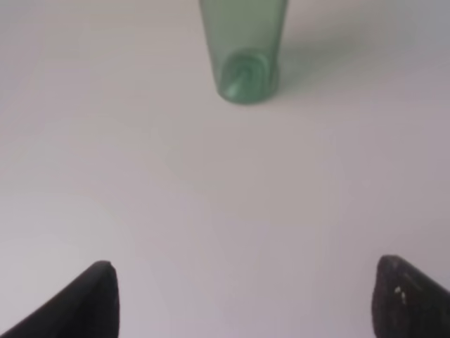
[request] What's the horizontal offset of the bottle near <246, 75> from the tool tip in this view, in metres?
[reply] 0.013 metres to the right
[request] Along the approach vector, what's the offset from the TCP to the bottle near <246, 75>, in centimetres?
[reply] 26.2 centimetres
